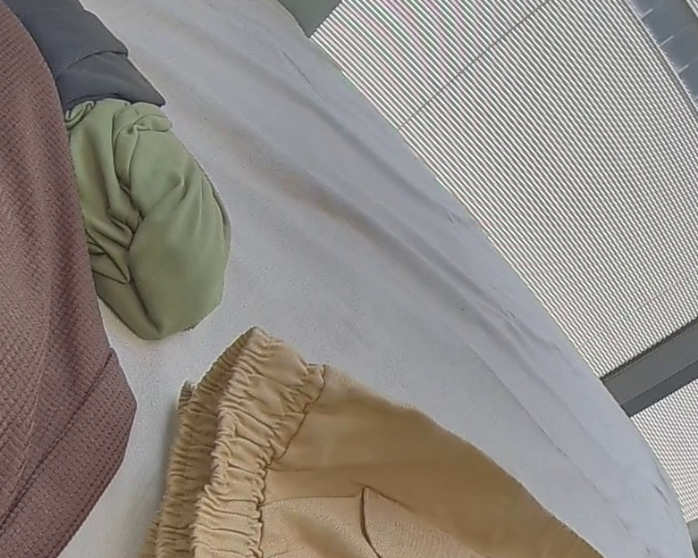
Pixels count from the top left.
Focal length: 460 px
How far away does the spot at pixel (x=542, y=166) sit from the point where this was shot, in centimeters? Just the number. 115.4
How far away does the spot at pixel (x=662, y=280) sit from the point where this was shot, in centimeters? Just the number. 120.8
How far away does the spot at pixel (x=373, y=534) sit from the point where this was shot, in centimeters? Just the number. 16.7
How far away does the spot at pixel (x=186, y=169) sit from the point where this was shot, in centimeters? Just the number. 24.3
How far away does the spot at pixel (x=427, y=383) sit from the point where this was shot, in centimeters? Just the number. 37.0
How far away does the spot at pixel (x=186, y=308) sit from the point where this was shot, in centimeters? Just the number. 21.9
